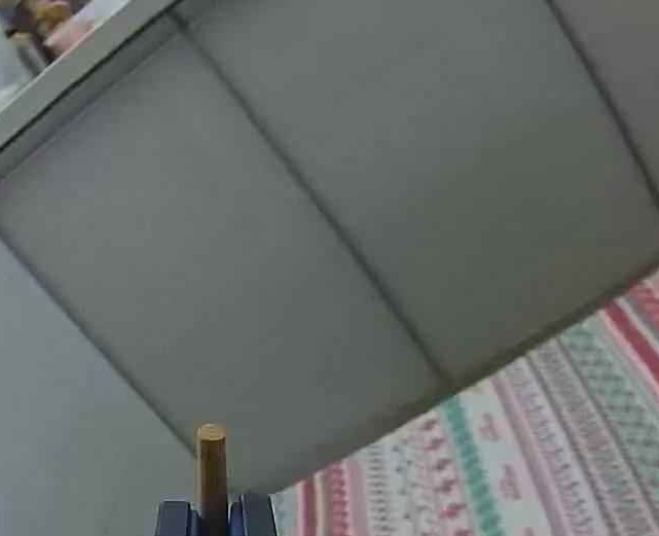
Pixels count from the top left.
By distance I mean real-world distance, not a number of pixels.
est. distance point (537, 306) to point (643, 170) = 0.242m.
est. distance point (154, 475) to point (547, 445) = 0.624m.
est. distance point (618, 198) to point (219, 54) = 0.561m.
